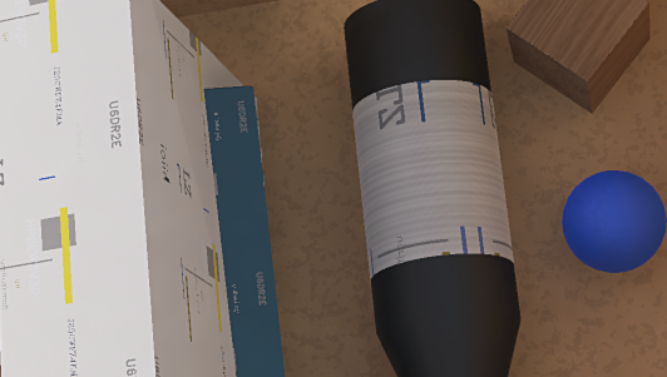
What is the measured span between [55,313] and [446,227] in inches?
6.77

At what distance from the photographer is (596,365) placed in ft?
2.50

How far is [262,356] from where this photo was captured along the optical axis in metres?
0.72

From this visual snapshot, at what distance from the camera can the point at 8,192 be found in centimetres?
66.2

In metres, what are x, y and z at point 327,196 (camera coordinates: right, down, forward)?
(-0.003, 0.003, 0.806)

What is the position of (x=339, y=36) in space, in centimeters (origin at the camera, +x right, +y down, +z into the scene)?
(0.3, -6.9, 82.6)

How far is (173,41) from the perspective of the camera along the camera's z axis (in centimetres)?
71.3

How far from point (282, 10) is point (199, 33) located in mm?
40

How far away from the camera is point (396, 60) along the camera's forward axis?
0.75 metres

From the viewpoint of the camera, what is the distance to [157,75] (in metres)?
0.69

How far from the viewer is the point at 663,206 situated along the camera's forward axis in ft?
2.46

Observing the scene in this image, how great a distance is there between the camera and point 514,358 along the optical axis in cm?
77.0

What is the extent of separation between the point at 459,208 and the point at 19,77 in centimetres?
18.6
